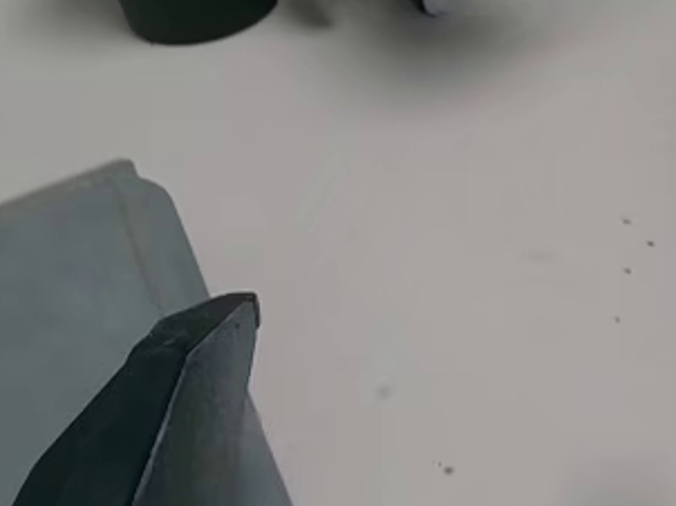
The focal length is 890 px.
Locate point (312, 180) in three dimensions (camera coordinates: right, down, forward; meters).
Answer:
(-0.007, -0.022, 0.266)

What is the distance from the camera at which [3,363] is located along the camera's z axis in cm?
19.2

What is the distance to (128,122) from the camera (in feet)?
1.010

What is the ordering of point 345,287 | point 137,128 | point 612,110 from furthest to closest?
point 137,128
point 612,110
point 345,287

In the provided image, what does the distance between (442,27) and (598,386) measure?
0.175m

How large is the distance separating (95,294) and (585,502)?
4.54 inches

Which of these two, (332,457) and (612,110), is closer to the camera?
(332,457)

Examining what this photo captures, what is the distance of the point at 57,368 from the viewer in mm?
188

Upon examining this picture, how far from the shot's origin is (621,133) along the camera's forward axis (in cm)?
25.8

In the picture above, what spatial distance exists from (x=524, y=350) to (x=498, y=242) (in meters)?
0.039

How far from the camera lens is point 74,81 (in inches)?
13.18

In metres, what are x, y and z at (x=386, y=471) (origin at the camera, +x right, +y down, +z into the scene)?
(0.011, 0.046, 0.185)

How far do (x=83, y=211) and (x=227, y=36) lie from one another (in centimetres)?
13.9

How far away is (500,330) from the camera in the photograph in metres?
0.209

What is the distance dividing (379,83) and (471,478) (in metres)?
0.160

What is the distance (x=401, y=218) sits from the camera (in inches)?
9.70

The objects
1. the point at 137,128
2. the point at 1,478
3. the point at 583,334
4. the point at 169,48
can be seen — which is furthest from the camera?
the point at 169,48

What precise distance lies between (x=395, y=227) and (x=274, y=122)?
0.071 m

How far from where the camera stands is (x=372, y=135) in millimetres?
279

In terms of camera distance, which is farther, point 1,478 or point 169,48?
point 169,48

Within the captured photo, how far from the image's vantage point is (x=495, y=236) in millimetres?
234

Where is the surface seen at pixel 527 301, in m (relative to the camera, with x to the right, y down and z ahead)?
(0.047, 0.012, 0.214)
